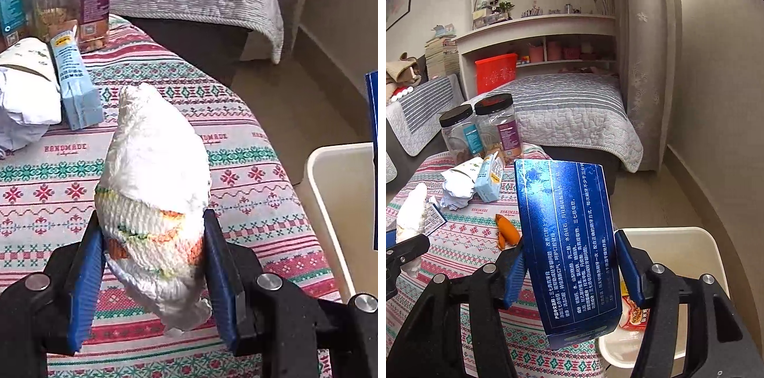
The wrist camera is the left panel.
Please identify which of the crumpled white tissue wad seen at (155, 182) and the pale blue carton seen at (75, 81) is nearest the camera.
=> crumpled white tissue wad
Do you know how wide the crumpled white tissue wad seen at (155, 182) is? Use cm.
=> 3.7
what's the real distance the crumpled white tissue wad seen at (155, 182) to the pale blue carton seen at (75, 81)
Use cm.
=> 20.8
